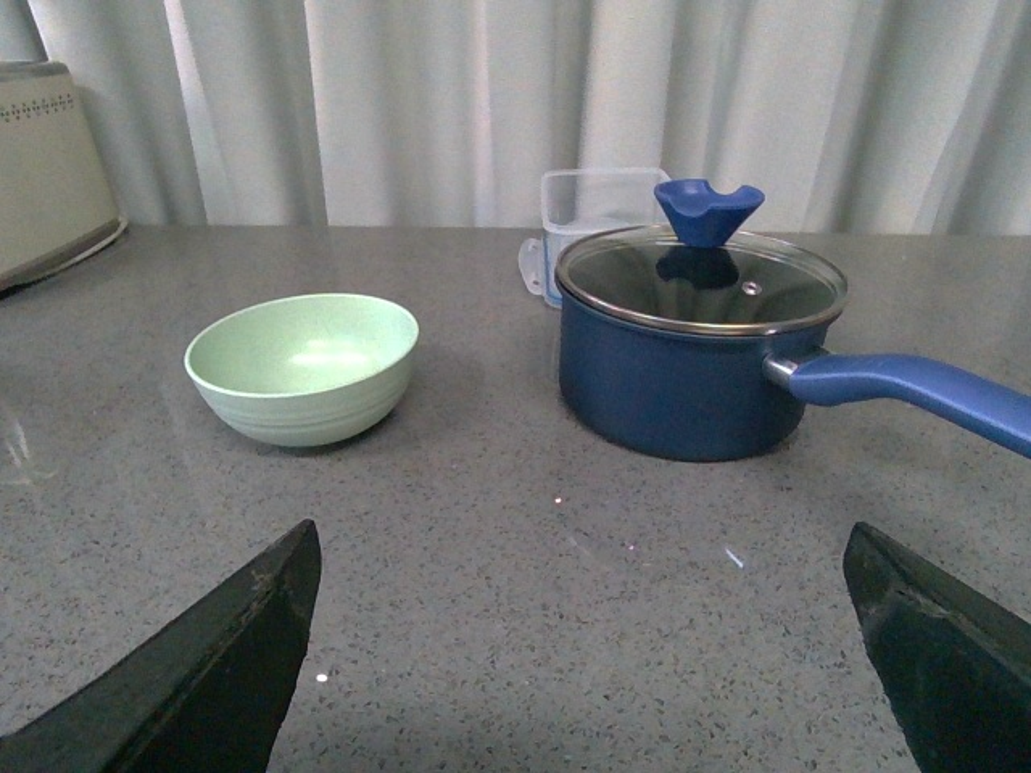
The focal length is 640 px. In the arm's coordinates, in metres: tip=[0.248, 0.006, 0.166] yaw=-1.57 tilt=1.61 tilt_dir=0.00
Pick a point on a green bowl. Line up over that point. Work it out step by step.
Green bowl: at (302, 369)
Spot straight below the gripper: below the picture
Gap right in the picture ~ -0.153 m
Gap up in the picture ~ 0.307 m
Picture right, in the arm's axes = (cos(yaw), sin(yaw)) = (cos(-1.57), sin(-1.57)) = (0.001, -1.000)
Picture up, in the arm's axes = (-sin(yaw), cos(yaw)) = (1.000, 0.001)
Move = gap right * picture right + gap up * picture up = -0.153 * (0.001, -1.000) + 0.307 * (1.000, 0.001) = (0.307, 0.153) m
Goal = tip + move = (0.248, 0.006) + (0.307, 0.153) = (0.555, 0.159) m
Length of the move = sqrt(0.307**2 + 0.153**2) = 0.343 m
Lined up already (within 0.02 m)? 0.343 >= 0.02, so no
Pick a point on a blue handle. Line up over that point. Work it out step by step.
Blue handle: at (703, 216)
Spot straight below the gripper: below the picture
Gap right in the picture ~ 0.093 m
Gap up in the picture ~ 0.273 m
Picture right, in the arm's axes = (cos(yaw), sin(yaw)) = (cos(-1.57), sin(-1.57)) = (0.001, -1.000)
Picture up, in the arm's axes = (-sin(yaw), cos(yaw)) = (1.000, 0.001)
Move = gap right * picture right + gap up * picture up = 0.093 * (0.001, -1.000) + 0.273 * (1.000, 0.001) = (0.273, -0.093) m
Goal = tip + move = (0.248, 0.006) + (0.273, -0.093) = (0.521, -0.087) m
Length of the move = sqrt(0.273**2 + (-0.093)**2) = 0.288 m
Lined up already (within 0.02 m)? 0.288 >= 0.02, so no
